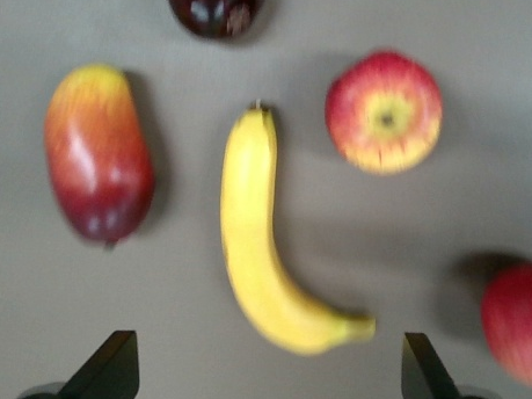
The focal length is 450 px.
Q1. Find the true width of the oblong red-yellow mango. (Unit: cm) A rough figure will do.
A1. 6 cm

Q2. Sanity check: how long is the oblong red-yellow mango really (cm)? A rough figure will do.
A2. 11 cm

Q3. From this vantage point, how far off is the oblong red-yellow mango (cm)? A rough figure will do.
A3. 28 cm

